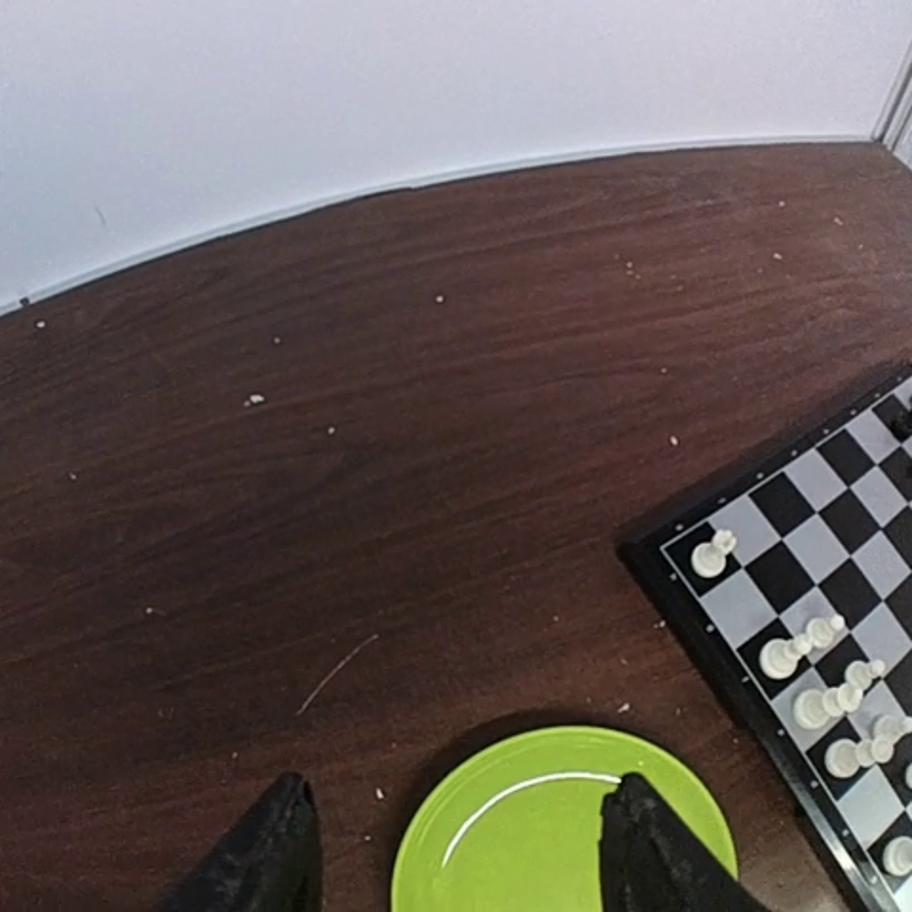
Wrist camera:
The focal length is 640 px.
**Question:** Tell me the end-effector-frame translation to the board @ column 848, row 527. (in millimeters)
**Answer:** Right: 220 millimetres; down: 71 millimetres; forward: 214 millimetres

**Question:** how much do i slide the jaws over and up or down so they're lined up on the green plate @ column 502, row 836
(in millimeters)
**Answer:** Right: 19 millimetres; down: 161 millimetres

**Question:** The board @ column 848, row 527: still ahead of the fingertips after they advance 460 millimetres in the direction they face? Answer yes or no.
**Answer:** No

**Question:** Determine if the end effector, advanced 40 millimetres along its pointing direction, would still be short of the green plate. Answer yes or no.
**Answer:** Yes

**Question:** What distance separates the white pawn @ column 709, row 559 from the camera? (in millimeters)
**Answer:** 302 millimetres

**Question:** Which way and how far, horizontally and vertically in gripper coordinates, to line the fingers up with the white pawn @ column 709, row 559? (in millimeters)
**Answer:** Right: 125 millimetres; down: 77 millimetres

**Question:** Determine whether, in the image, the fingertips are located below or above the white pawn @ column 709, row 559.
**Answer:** Below

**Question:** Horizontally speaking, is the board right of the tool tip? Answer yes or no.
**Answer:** Yes

